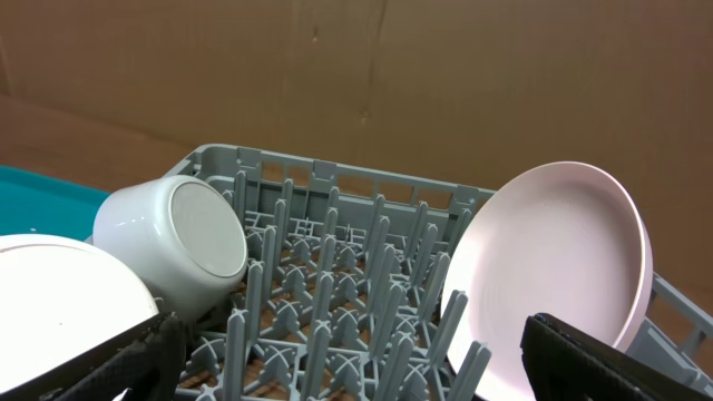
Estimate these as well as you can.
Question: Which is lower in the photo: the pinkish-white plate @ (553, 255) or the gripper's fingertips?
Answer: The gripper's fingertips

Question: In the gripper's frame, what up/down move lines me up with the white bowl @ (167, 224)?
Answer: 43 millimeters down

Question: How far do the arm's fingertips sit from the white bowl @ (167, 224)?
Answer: Roughly 189 millimeters

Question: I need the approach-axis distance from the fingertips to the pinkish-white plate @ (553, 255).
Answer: Roughly 169 millimeters

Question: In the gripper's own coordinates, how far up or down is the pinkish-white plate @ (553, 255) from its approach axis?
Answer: 88 millimeters down

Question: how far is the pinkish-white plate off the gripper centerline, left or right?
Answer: 157 millimeters right

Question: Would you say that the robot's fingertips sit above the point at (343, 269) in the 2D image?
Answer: No

